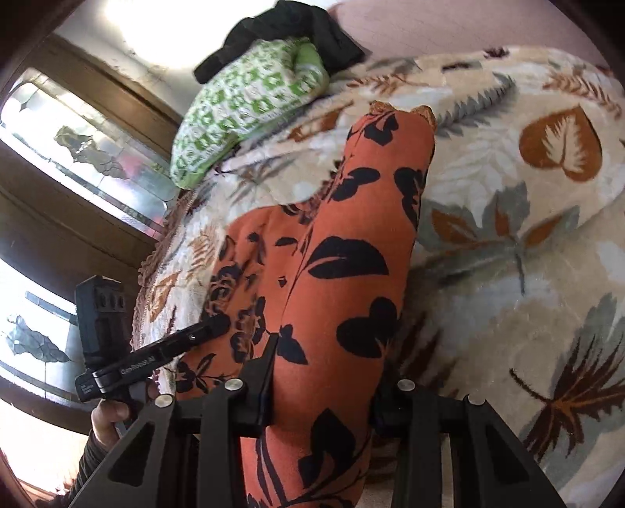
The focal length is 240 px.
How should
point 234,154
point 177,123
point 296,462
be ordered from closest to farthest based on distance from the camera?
point 296,462 → point 234,154 → point 177,123

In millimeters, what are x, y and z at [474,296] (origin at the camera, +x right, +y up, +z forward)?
(116, -15, 149)

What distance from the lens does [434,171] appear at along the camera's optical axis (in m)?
0.21

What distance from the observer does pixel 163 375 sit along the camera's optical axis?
341mm

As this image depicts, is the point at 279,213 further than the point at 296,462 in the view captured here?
Yes

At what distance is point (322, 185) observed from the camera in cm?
29.9

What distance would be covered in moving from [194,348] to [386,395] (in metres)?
0.20

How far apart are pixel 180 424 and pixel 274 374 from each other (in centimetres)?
4.0

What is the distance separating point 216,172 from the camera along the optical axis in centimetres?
55.1

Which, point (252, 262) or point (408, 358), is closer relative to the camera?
point (408, 358)

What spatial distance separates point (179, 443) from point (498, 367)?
17.9cm

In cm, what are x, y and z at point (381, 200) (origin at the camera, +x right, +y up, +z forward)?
(2.8, 3.3, 10.0)

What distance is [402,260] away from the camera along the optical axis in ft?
0.31

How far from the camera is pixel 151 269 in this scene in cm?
56.8

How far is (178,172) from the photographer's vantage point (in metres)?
0.54

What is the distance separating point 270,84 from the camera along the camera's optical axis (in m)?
0.35

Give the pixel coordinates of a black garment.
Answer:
[281,27]

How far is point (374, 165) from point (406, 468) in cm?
12.1
